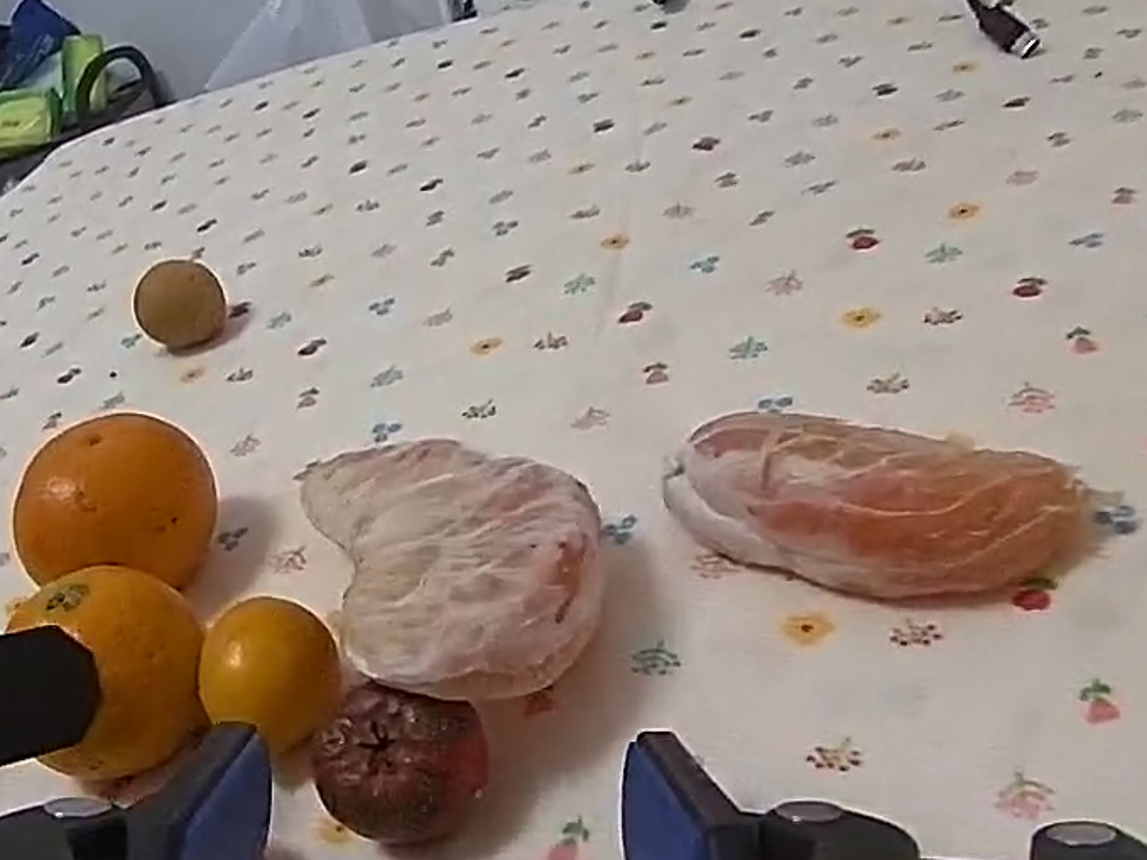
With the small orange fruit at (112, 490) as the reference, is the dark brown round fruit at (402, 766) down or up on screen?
down

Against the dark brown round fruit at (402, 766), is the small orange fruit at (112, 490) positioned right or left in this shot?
left

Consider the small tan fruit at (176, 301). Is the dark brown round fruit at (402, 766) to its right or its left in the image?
right

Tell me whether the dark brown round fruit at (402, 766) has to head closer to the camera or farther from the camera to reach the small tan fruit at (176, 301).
farther

